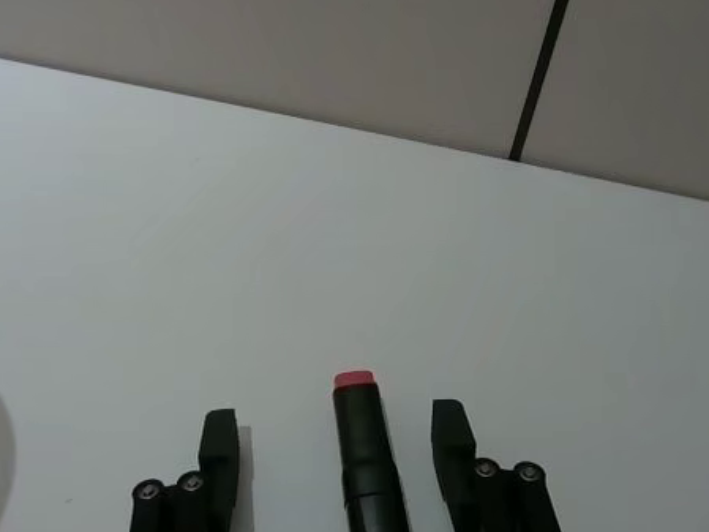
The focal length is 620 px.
(1) What distance separates the black red-tipped stick at x=356, y=438 from the spot at pixel x=251, y=228 (m)?
Solution: The real-world distance between the black red-tipped stick at x=356, y=438 and the spot at pixel x=251, y=228 is approximately 0.112 meters.
(2) Work out how far the spot at pixel x=433, y=79 is from the camera's viewpoint. Use m.
Solution: By my estimate, the spot at pixel x=433, y=79 is 0.256 meters from the camera.
(3) which of the spot at pixel x=251, y=228 and the black red-tipped stick at x=356, y=438 does the camera see from farther away
Solution: Measured from the camera, the farther of the spot at pixel x=251, y=228 and the black red-tipped stick at x=356, y=438 is the spot at pixel x=251, y=228.
(4) Depth of the spot at pixel x=147, y=212 from the viewer (m)?
Solution: The spot at pixel x=147, y=212 sits 0.255 meters from the camera.
(5) Tell me how far into the scene the spot at pixel x=365, y=21 sits, measured from the camera. Use m.
Solution: The spot at pixel x=365, y=21 has a depth from the camera of 0.243 meters.
(6) the depth at the spot at pixel x=89, y=275 (m)?
Solution: The depth of the spot at pixel x=89, y=275 is 0.234 meters.
(7) What's the depth to the spot at pixel x=594, y=302 (m)?
Solution: Seen from the camera, the spot at pixel x=594, y=302 lies at a depth of 0.235 meters.
(8) Let me know the depth of the spot at pixel x=171, y=41. Use m.
Solution: The range from the camera to the spot at pixel x=171, y=41 is 0.281 meters.
